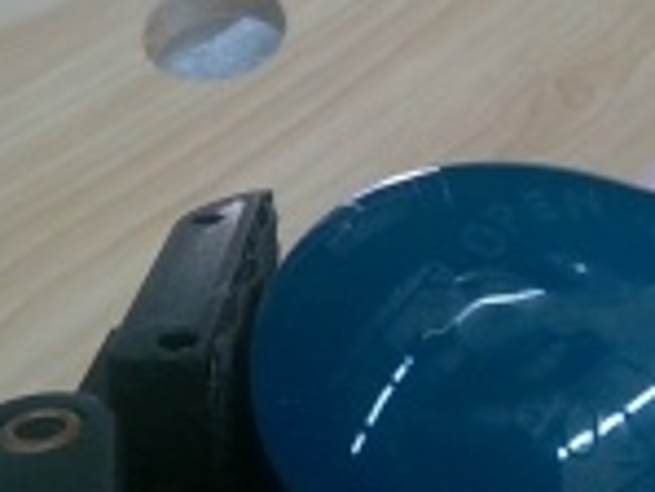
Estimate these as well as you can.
Question: Let me know the depth of the pink bottle near (578, 375). I need it in cm. Just the number.
Answer: 7.3

Question: What's the range from the camera to point (529, 41) (cm)? Just the number.
Answer: 31.9

Question: Please compute the straight-line distance between point (72, 98) and the pink bottle near (578, 375). I need it in cm. Just the number.
Answer: 27.6

Question: Tell me the distance from the camera to point (68, 177). I need it in cm. Just the number.
Answer: 30.2

Question: Would you say point (221, 305) is behind point (81, 116), depth-wise, from the camera's view?
Answer: no

